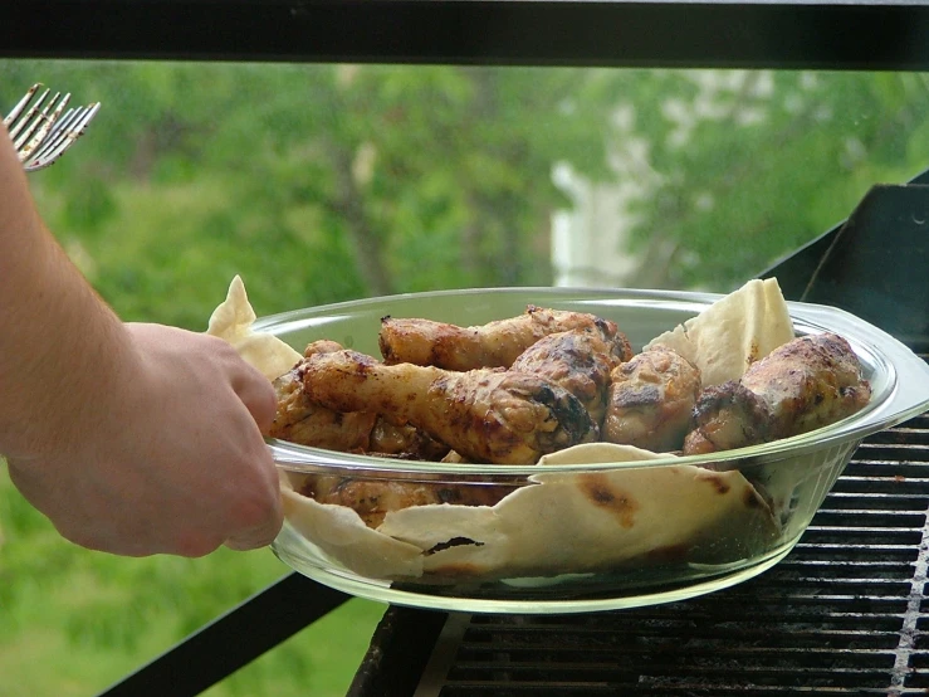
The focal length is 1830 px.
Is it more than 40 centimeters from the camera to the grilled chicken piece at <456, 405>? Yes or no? Yes
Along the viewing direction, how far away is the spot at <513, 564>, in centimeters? About 70.0 centimeters
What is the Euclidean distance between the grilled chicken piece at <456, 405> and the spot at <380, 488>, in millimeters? About 51 millimeters
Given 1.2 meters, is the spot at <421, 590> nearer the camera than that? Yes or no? Yes
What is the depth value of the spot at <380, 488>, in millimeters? About 709 millimeters
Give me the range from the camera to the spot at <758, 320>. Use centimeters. About 83.0 centimeters
